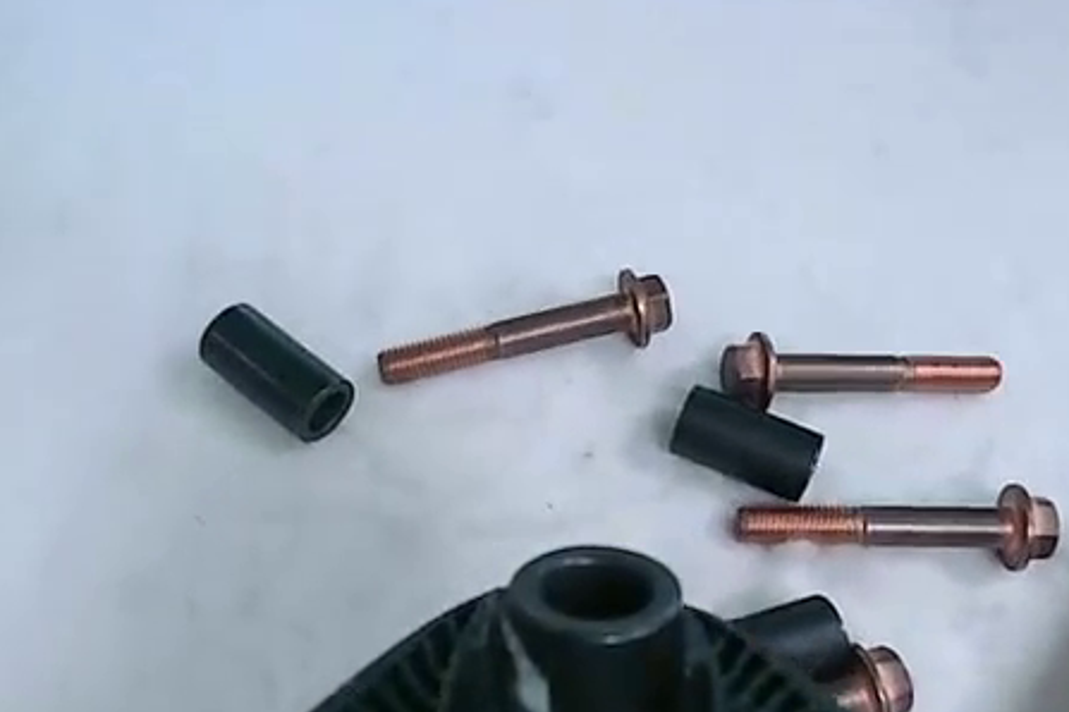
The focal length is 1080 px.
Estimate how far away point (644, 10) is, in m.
0.341
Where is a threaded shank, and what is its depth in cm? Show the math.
Pixel: (467, 347)
Endpoints: (381, 370), (495, 341)
Apparent size = sqrt((495 - 381)**2 + (370 - 341)**2) = 118 px
Real size ~ 2.8 cm
Distance = focal length * real size / apparent size = 1080 * 2.8 / 118 = 25.6 cm
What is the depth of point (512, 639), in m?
0.121
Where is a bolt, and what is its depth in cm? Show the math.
Pixel: (637, 311)
Endpoints: (415, 341), (671, 302)
Apparent size = sqrt((671 - 415)**2 + (341 - 302)**2) = 259 px
Real size ~ 6.3 cm
Distance = focal length * real size / apparent size = 1080 * 6.3 / 259 = 26.3 cm
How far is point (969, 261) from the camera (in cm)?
30.2
